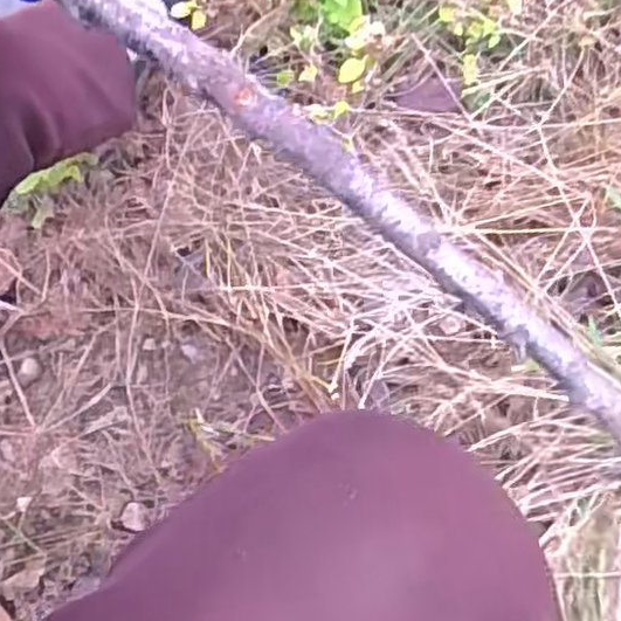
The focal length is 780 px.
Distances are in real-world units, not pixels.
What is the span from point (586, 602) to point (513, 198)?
0.371 metres

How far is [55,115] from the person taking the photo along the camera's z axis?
0.586 meters

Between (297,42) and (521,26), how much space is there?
9.21 inches

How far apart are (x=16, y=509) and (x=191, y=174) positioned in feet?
1.202

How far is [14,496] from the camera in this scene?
0.716 metres

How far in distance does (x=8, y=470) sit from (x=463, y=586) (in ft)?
1.979

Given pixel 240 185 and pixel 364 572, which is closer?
pixel 364 572

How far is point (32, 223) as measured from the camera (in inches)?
32.02

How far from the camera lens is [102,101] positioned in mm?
697

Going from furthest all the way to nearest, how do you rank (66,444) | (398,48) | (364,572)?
(398,48), (66,444), (364,572)

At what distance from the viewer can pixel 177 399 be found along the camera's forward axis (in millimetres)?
754

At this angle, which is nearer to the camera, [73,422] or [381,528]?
[381,528]

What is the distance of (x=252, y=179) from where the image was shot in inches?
32.26

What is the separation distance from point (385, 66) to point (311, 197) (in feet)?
0.534

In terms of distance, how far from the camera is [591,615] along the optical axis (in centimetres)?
55.8

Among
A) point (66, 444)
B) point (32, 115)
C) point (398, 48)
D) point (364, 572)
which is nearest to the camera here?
point (364, 572)

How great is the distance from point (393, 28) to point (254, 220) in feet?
0.854

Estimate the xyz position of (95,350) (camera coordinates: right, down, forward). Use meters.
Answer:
(-0.210, 0.038, 0.771)

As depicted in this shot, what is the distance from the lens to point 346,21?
812 millimetres

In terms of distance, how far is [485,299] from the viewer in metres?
0.429

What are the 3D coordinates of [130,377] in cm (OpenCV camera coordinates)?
(-17.3, 6.4, 76.0)

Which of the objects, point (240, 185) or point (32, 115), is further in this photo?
point (240, 185)

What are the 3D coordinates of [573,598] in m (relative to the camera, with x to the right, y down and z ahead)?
(0.190, 0.208, 0.559)
